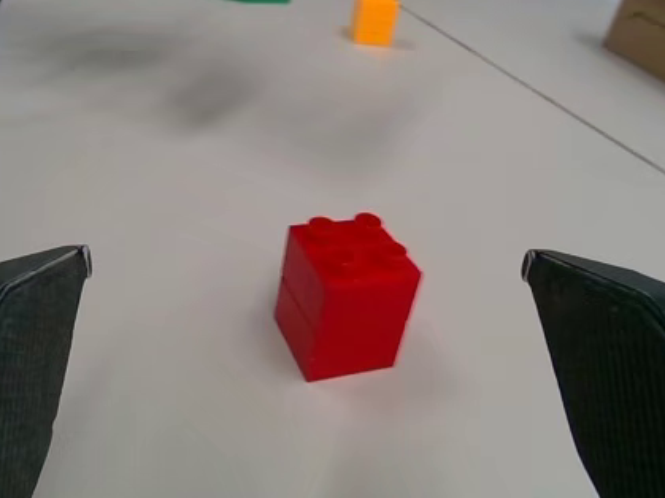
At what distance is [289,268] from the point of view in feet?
0.646

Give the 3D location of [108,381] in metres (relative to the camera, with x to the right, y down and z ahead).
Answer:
(-0.065, 0.038, 0.178)

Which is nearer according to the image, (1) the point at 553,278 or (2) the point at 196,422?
(1) the point at 553,278

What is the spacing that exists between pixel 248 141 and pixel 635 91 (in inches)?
14.19

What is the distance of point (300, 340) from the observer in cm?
19.5

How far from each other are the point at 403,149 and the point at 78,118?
17.5 centimetres

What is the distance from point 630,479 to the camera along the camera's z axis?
0.254ft

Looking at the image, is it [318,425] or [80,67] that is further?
[80,67]

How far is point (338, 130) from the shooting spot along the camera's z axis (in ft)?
1.161

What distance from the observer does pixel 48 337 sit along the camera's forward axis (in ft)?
0.266

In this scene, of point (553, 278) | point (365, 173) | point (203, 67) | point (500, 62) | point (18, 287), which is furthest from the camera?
point (500, 62)

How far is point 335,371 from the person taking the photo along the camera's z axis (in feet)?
0.639

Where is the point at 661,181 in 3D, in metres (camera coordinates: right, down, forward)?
(0.185, -0.039, 0.371)

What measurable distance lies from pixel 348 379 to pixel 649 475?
12.8cm

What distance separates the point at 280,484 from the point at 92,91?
0.265 metres

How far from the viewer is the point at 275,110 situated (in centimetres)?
36.3

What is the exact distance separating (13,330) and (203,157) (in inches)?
9.36

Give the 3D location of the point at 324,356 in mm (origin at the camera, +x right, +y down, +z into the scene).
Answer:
(-3, 32, 189)

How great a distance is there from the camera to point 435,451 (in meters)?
0.179

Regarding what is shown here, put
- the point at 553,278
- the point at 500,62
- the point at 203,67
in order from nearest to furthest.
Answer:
the point at 553,278, the point at 203,67, the point at 500,62

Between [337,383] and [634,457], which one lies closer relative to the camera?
[634,457]

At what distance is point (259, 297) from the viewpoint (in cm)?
22.1

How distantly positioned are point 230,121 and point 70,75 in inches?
4.22
